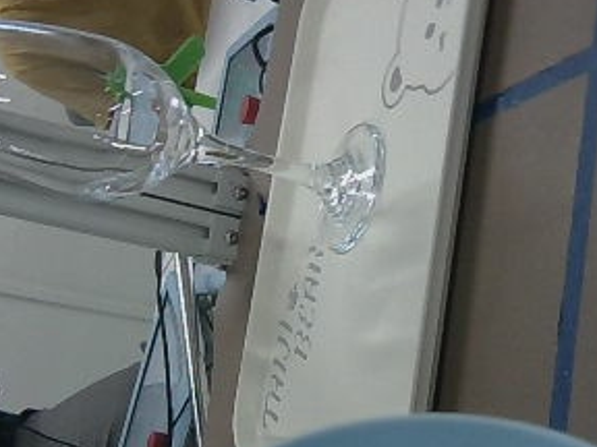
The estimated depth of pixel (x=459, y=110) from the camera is 405 mm.
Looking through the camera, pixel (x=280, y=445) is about 182 mm away.
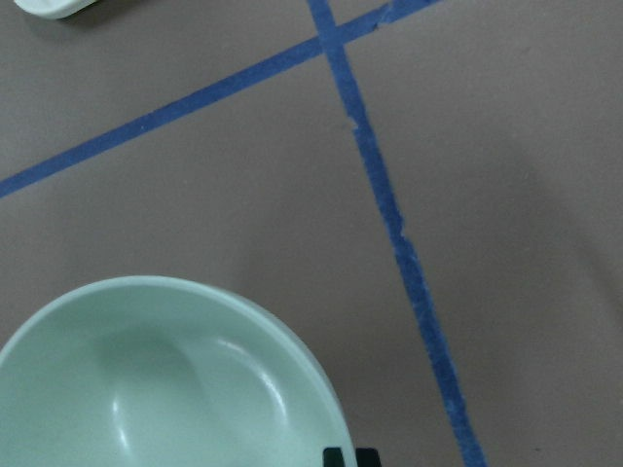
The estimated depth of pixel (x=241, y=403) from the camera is 189 mm.
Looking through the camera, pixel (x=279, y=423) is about 187 mm away.
